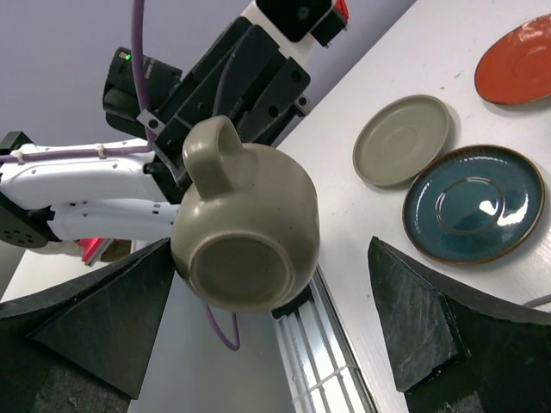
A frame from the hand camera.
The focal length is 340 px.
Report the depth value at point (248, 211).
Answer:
12.1 cm
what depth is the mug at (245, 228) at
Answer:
11.9 cm
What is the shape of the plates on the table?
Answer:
The plates are round.
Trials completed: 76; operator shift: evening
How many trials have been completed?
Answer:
A total of 76 trials have been completed.
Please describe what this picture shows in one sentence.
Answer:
A robotic arm is holding a beige mug near a white table on which green, blue and orange plates are placed, with the dark fingers of another gripper visible in the foreground.
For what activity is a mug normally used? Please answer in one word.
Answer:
Drinking
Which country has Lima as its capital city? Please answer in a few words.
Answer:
Peru, in South America
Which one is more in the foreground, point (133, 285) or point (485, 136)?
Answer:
point (133, 285)
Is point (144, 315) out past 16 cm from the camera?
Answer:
no
